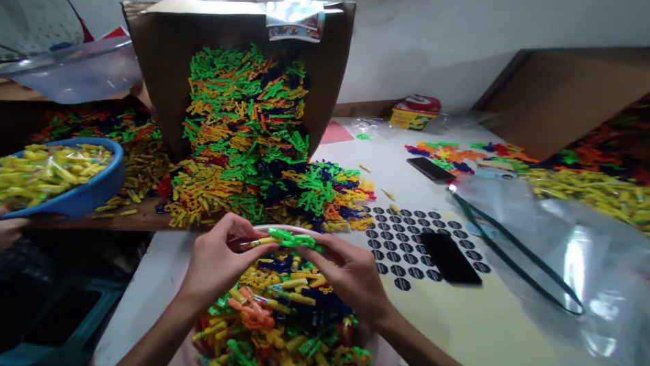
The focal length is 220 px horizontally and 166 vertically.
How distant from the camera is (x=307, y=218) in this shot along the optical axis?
0.632m

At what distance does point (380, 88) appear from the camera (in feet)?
3.617

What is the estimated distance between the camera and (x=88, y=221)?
47.4cm

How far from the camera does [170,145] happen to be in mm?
609

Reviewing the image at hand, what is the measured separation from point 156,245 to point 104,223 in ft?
0.663

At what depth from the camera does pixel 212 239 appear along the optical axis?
236 mm

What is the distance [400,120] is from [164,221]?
1190 millimetres

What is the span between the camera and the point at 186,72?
0.626m

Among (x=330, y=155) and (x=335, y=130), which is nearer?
(x=330, y=155)

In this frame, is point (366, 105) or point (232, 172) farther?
point (366, 105)

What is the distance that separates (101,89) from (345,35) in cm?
66.1

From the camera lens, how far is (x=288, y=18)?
0.447 meters

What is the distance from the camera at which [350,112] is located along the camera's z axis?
121.3cm

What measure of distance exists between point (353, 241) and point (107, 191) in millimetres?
600

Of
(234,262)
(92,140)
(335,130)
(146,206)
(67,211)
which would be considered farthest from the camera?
(335,130)

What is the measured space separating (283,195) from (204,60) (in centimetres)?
73.5

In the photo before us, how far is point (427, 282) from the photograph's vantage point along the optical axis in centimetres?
58.8

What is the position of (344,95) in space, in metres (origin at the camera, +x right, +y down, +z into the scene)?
(0.095, -0.597, 1.137)

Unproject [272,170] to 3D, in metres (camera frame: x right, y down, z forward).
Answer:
(-0.170, -0.053, 0.680)

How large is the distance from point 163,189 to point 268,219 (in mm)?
344

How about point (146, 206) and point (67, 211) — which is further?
point (146, 206)

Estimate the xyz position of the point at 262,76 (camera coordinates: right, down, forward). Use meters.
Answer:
(-0.225, -0.530, 0.737)

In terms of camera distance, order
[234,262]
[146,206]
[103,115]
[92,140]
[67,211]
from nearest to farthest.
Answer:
[234,262]
[67,211]
[92,140]
[146,206]
[103,115]
